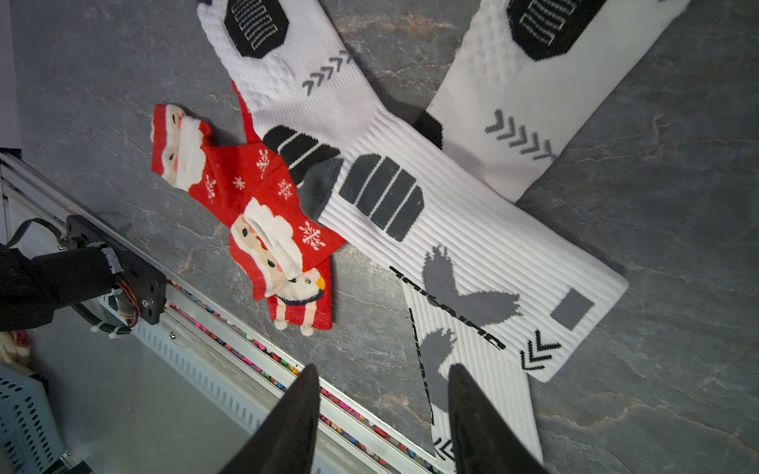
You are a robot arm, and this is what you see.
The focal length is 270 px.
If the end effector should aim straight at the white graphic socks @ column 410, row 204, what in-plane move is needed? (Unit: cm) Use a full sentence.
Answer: Aiming the tool tip at the white graphic socks @ column 410, row 204 without moving forward requires 1.9 cm to the right and 2.2 cm up.
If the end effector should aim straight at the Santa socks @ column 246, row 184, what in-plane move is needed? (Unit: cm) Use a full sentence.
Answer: Aiming the tool tip at the Santa socks @ column 246, row 184 without moving forward requires 13.1 cm to the left and 1.2 cm up.
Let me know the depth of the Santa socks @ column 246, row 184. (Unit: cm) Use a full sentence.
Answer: The range from the camera to the Santa socks @ column 246, row 184 is 25.3 cm.
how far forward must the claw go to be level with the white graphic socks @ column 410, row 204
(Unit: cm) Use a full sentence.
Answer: The fingertips would come level with the white graphic socks @ column 410, row 204 after a forward move of 10.7 cm.
